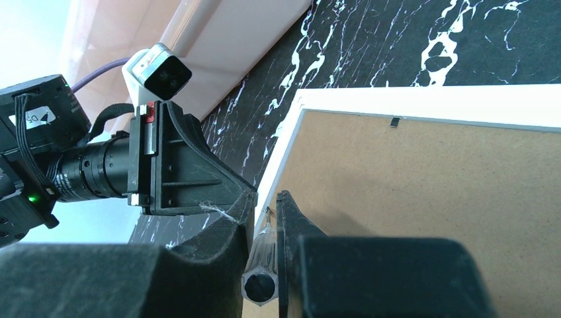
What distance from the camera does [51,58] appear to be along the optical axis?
20.77 inches

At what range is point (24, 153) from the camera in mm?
237

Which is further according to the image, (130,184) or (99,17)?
(99,17)

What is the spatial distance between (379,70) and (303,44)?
12.9 cm

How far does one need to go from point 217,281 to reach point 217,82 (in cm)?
38.8

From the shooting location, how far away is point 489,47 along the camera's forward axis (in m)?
0.16

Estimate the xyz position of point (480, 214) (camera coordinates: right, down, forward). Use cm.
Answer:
(8.3, 2.2, 11.7)

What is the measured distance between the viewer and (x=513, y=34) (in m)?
0.15

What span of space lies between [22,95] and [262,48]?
0.25 meters

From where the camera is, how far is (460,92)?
13.7 centimetres

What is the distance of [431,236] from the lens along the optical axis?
0.13 m

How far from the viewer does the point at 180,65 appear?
0.28m

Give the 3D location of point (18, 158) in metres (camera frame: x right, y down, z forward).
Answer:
(-0.225, -0.003, 0.243)

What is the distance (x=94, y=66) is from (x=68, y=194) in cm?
21.0

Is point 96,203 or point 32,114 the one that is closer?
point 32,114

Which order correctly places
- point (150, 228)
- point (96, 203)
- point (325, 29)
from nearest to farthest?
point (325, 29) < point (150, 228) < point (96, 203)

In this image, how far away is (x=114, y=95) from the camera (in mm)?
425
